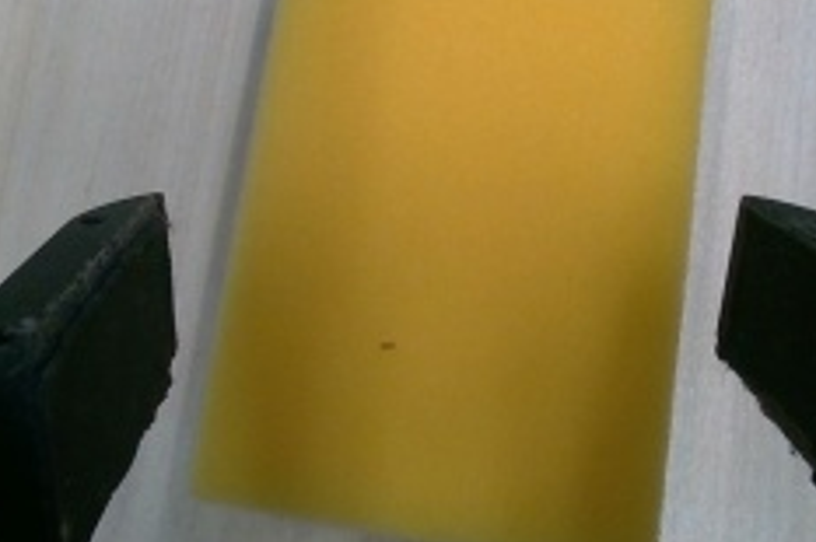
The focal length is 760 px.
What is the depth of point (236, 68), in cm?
15.9
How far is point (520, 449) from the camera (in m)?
0.111
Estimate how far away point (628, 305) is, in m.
0.114
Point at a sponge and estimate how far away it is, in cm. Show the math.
Pixel: (474, 208)
Opposite edges: (246, 181), (688, 230)
Span in the image = sqrt((688 - 246)^2 + (230 - 181)^2) = 445 px
Real span: about 6.9 cm
Depth = focal length * real span / span in the image = 760 * 6.9 / 445 = 11.8 cm
